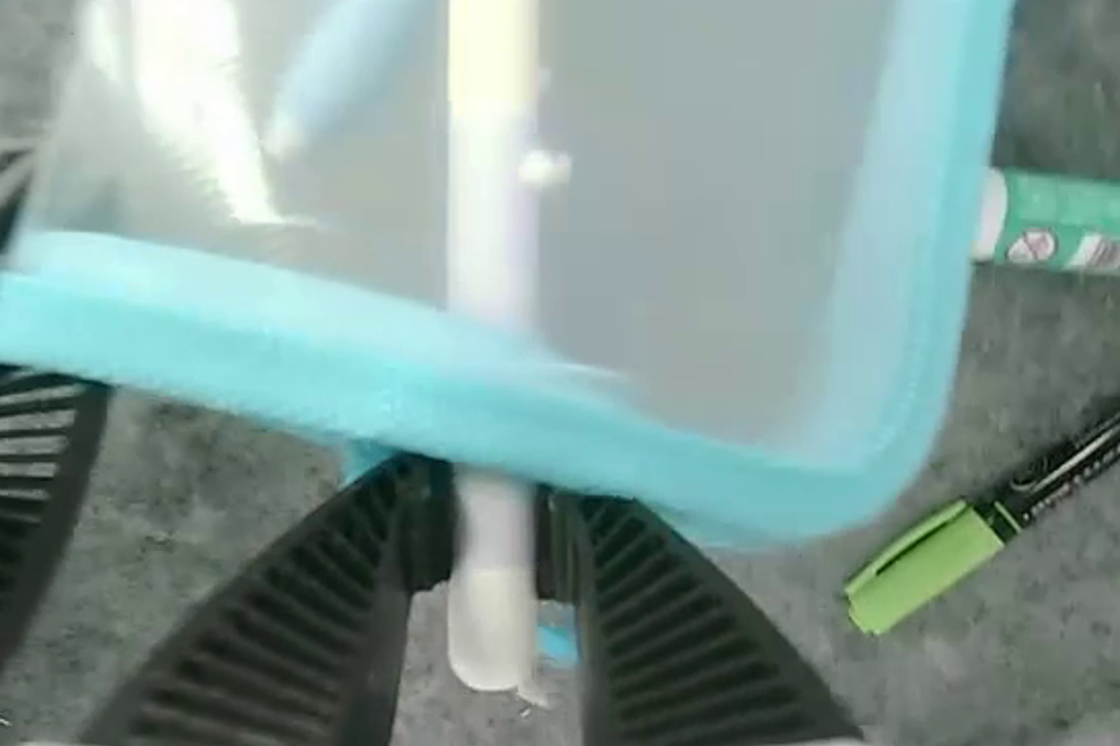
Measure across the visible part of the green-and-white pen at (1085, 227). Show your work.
Real span ≈ 2.0 cm
Edges: (1080, 272), (1091, 182)
Apparent span = √((1091 − 1080)² + (272 − 182)²) = 91 px
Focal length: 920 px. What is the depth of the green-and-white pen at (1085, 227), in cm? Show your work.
Depth = focal length × real span ÷ apparent span = 920 × 2.0 ÷ 91 = 20.2 cm
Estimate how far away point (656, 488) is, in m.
0.13
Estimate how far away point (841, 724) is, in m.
0.08
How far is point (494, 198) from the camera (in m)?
0.13
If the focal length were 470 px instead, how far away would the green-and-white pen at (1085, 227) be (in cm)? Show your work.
Depth = focal length × real span ÷ apparent span = 470 × 2.0 ÷ 91 = 10.3 cm
